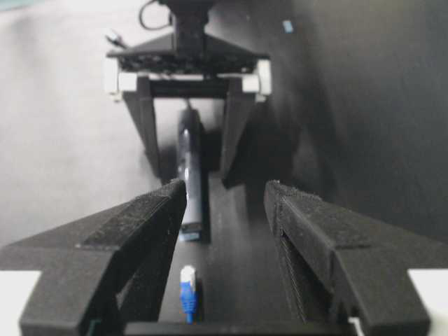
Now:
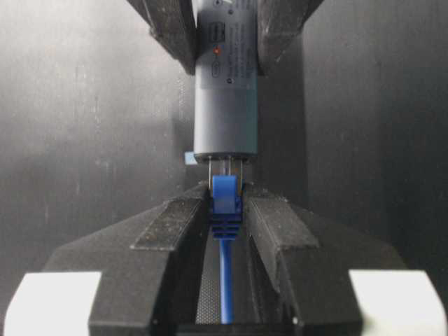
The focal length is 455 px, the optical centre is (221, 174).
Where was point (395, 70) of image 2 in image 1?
[293, 173]
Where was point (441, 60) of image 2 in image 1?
[317, 166]
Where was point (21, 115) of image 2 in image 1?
[88, 210]
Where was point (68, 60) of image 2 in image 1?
[116, 180]
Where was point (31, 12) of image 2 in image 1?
[96, 158]
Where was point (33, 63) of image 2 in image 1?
[96, 183]
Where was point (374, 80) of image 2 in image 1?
[282, 179]
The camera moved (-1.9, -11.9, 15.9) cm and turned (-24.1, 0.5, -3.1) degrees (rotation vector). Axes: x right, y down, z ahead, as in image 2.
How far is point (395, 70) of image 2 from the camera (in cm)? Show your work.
In image 1: (293, 173)
Lens distortion: small
Corrected for the turn = (293, 173) rotated by (24.1, -0.5, 3.1) degrees = (301, -26)
Shift in y = -26 - 70 = -96 px
Pixels from centre = -26 - 174 = -200 px
Depth = (focal length · move down - pixels from centre · move ahead) / shift = (455 · (-11.9) - (-200) · 15.9) / (-96) = (-5414.5 - (-3180)) / (-96) = -2234.5 / (-96) = 23.3 cm
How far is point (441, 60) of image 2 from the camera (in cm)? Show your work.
In image 1: (317, 166)
Lens distortion: small
Corrected for the turn = (317, 166) rotated by (24.1, -0.5, 3.1) degrees = (328, -33)
Shift in x = 328 - 441 = -113 px
Pixels from centre = 328 - 221 = 107 px
Depth = (focal length · move right - pixels from centre · move ahead) / shift = (455 · (-1.9) - 107 · 15.9) / (-113) = (-864.5 - 1701.3) / (-113) = -2565.8 / (-113) = 22.7 cm
